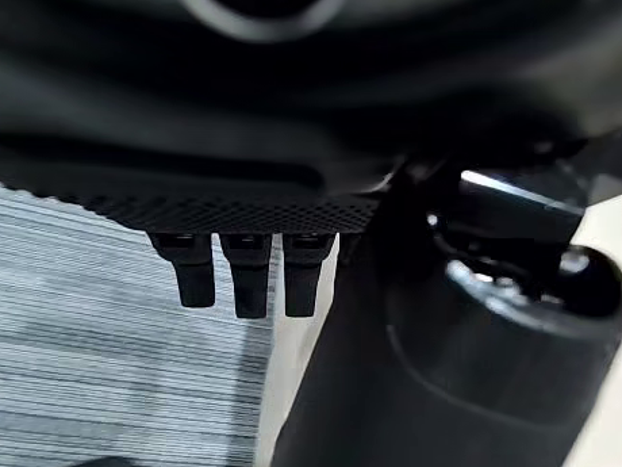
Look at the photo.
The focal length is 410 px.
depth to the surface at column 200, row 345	25 inches
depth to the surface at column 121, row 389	22 inches
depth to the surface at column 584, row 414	3 inches
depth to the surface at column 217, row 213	3 inches
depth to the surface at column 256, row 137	2 inches
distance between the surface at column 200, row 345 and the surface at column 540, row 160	25 inches
